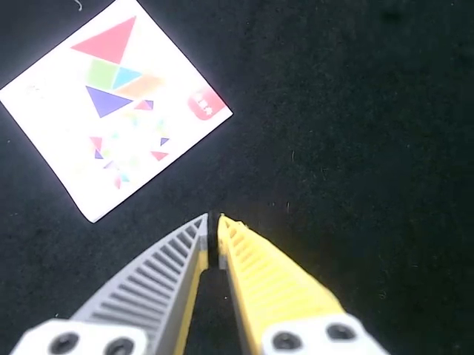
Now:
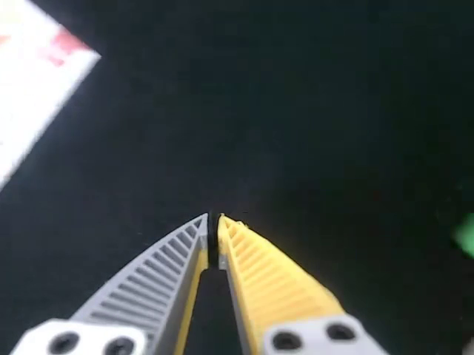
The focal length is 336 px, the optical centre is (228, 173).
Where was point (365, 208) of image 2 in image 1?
[461, 328]
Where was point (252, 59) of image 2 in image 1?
[380, 155]
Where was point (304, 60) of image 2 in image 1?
[429, 169]
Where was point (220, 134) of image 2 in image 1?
[334, 216]
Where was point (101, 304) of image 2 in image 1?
on the gripper
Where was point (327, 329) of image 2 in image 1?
on the gripper
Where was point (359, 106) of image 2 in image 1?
[472, 225]
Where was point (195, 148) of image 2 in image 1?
[307, 222]
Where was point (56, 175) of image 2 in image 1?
[167, 211]
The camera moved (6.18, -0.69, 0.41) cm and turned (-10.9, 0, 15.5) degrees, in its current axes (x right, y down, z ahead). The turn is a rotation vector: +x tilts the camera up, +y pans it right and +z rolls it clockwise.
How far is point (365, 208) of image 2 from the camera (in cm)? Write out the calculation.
In image 1: (461, 328)
Lens distortion: small
With the camera's turn undone = (461, 328) rotated by (10.9, 0, -15.5) degrees = (473, 194)
Shift in x = 473 - 365 = 108 px
Pixels from centre = 473 - 228 = 245 px
Depth = (focal length * move right - pixels from centre * move ahead) / shift = (336 * 6.18 - 245 * 0.41) / 108 = (2076.48 - 100.45) / 108 = 1976.03 / 108 = 18.3 cm
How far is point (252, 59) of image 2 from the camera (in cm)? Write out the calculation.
In image 1: (380, 155)
Lens distortion: small
With the camera's turn undone = (380, 155) rotated by (10.9, 0, -15.5) degrees = (367, 48)
Shift in x = 367 - 252 = 115 px
Pixels from centre = 367 - 228 = 139 px
Depth = (focal length * move right - pixels from centre * move ahead) / shift = (336 * 6.18 - 139 * 0.41) / 115 = (2076.48 - 56.99) / 115 = 2019.49 / 115 = 17.6 cm
